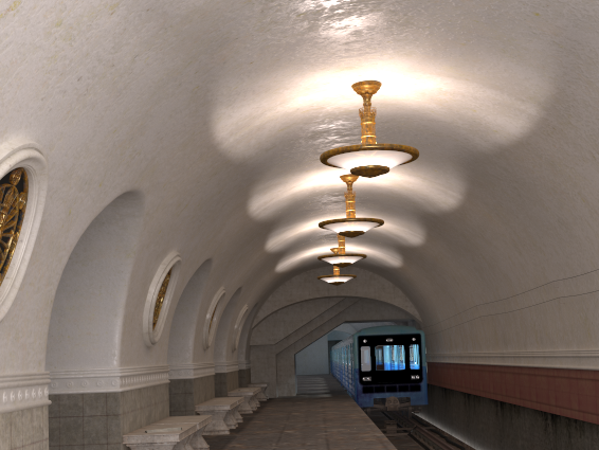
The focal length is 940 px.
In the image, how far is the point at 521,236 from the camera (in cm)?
1316

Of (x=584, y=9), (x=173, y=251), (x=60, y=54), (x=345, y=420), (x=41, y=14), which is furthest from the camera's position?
(x=345, y=420)

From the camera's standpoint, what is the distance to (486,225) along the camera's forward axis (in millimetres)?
14312

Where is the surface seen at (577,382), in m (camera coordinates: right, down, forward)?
(3.72, 2.11, 12.38)

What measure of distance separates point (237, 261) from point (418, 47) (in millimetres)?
9463

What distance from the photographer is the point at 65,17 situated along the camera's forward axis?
526 cm

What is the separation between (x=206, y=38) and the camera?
23.1 feet

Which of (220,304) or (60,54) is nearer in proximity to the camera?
(60,54)

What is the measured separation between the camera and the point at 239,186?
1229 cm

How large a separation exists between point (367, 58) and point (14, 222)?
4013 millimetres

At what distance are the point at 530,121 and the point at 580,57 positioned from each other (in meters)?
1.92

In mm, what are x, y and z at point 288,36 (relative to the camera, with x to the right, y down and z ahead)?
(-89, -1536, 7807)

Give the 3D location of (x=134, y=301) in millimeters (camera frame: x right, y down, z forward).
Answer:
(-1834, 852, 10479)

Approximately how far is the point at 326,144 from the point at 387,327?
16.6 metres

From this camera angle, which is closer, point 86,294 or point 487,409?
point 86,294

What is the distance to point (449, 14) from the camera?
7.64 metres

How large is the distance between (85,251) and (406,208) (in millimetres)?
7984

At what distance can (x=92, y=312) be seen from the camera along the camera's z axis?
10007 millimetres

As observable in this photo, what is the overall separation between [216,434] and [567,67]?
10.0 metres

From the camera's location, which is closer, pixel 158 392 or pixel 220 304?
pixel 158 392

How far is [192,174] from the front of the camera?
1001 centimetres

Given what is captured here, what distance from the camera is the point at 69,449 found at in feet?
32.3

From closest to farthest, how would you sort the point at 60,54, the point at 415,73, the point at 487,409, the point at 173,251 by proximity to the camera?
the point at 60,54 → the point at 415,73 → the point at 173,251 → the point at 487,409
